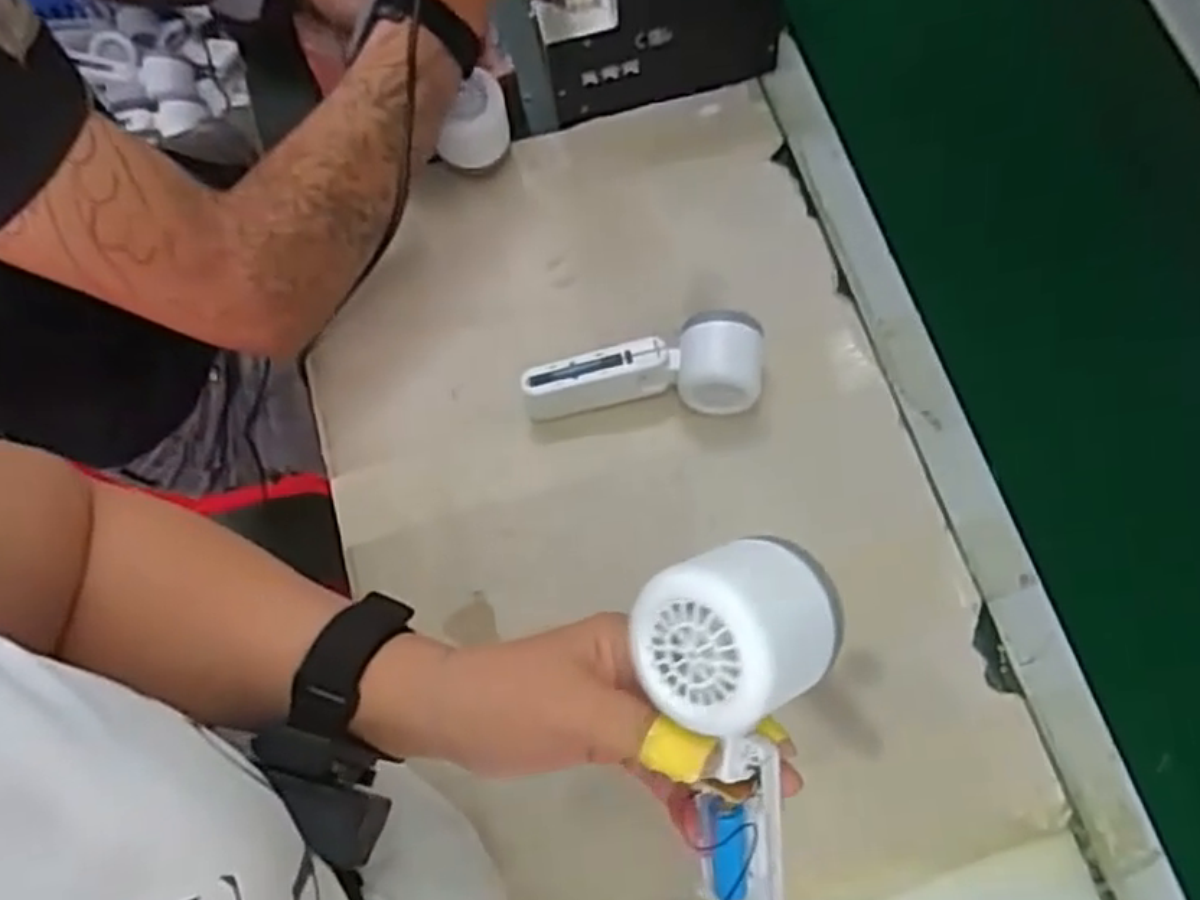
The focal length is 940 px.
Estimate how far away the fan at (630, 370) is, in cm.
66.2
